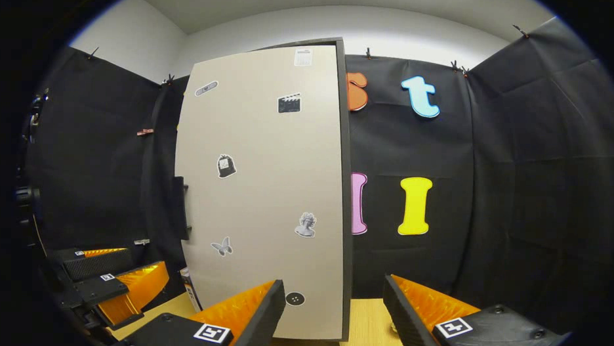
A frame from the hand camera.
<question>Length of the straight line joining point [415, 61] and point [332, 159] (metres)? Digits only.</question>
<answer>1.310</answer>
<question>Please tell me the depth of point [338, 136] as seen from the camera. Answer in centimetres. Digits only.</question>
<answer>40.7</answer>
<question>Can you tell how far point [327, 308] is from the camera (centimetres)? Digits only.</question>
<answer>37.3</answer>
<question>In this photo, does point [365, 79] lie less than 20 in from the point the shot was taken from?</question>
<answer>no</answer>
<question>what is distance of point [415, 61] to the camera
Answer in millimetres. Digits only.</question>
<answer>1121</answer>
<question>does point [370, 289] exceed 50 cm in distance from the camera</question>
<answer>yes</answer>
